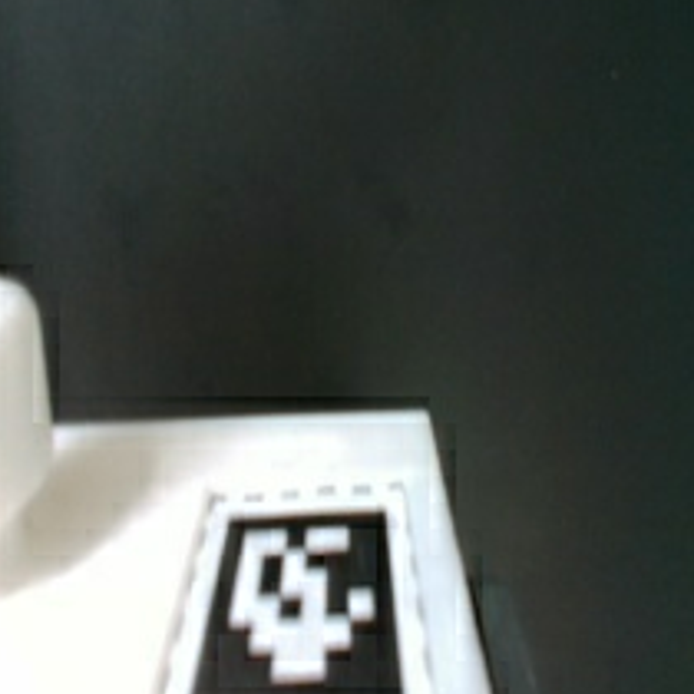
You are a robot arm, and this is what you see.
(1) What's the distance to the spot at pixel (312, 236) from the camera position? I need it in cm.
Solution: Approx. 13.4 centimetres.
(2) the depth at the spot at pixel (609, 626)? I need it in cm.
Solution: Approx. 15.5 centimetres.
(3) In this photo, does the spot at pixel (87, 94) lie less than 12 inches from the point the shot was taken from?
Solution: Yep.
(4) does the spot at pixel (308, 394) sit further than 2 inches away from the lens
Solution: Yep.
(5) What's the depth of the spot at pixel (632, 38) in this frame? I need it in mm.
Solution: Approx. 127 millimetres.
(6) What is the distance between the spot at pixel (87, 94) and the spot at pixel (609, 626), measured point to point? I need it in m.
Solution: Approx. 0.165 metres.
